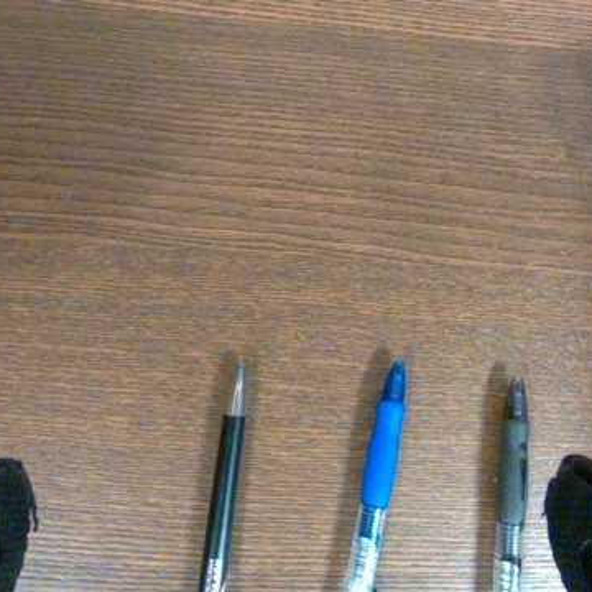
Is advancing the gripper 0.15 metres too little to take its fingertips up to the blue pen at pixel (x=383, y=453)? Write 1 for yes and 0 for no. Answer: 0
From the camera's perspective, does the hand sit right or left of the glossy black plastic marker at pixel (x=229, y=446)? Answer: right
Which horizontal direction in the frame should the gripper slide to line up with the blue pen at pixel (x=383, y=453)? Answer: right
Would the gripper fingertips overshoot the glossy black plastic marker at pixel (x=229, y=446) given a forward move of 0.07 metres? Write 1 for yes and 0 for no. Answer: 0
